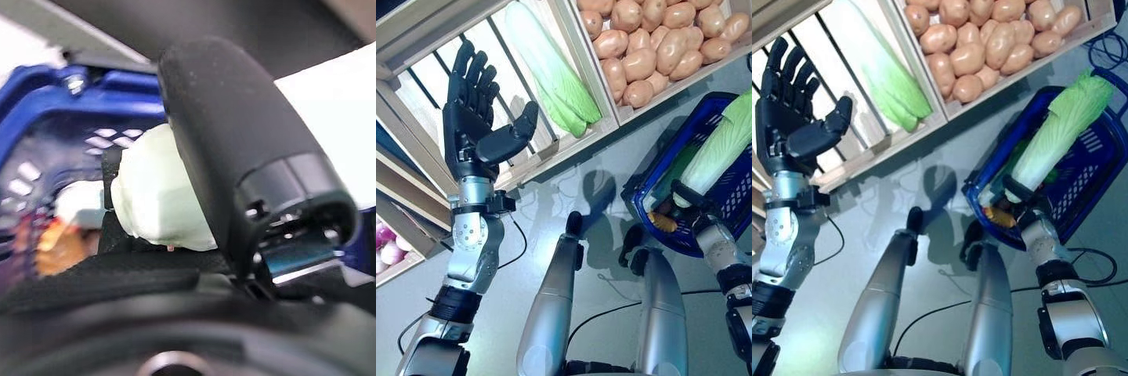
What is the depth value of pixel [13, 169]?

Roughly 18.4 cm.

What's the z-distance of pixel [253, 176] from the camera?

Roughly 5.4 cm.

Give me the range from the camera to pixel [135, 134].

Roughly 24.6 cm.

What is the depth value of pixel [91, 44]?

Roughly 50.8 cm.

Estimate how far from the lens pixel [300, 165] is.

Roughly 5.4 cm.

